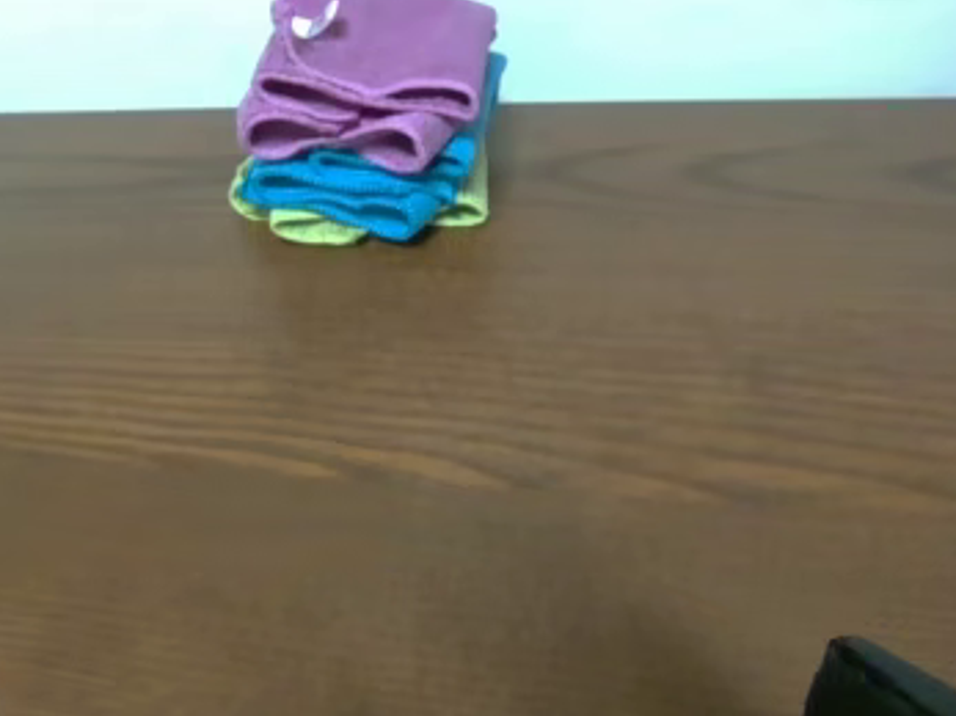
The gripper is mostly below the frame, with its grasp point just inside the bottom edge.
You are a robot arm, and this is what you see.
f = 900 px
Question: side-to-side offset of the green cloth at [304, 227] from fingertips
Report lengths in centimeters.
Answer: Left: 4.2 centimeters.

Question: The green cloth at [304, 227]: still ahead of the fingertips after they advance 20 centimeters in the direction they face?
Answer: Yes.

